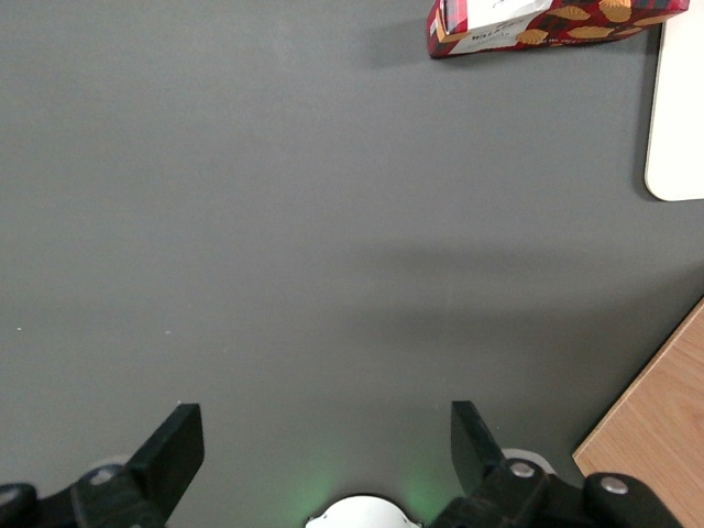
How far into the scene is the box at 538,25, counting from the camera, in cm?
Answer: Around 41.7 centimetres
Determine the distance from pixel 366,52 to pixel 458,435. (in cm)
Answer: Around 44.4 centimetres
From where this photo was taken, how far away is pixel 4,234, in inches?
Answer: Around 21.7 inches
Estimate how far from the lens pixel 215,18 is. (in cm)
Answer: Around 46.6 centimetres
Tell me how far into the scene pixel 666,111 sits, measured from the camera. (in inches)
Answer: Around 18.7 inches
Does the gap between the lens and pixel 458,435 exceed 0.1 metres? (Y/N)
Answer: Y
